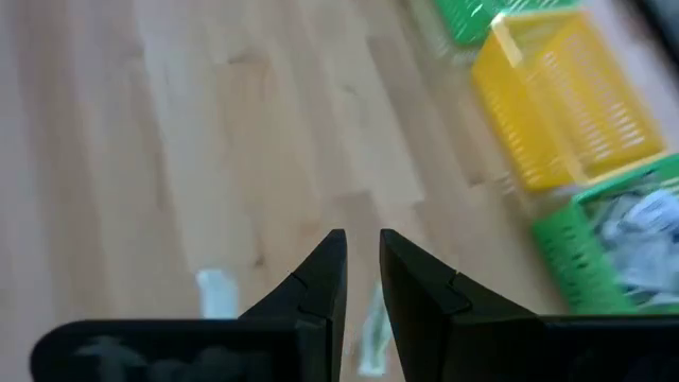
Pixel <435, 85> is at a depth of thirty-one centimetres.
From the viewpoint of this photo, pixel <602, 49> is thirty-one centimetres away.
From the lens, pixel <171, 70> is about twenty-five centimetres away.
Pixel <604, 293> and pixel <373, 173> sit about eighteen centimetres from each other.
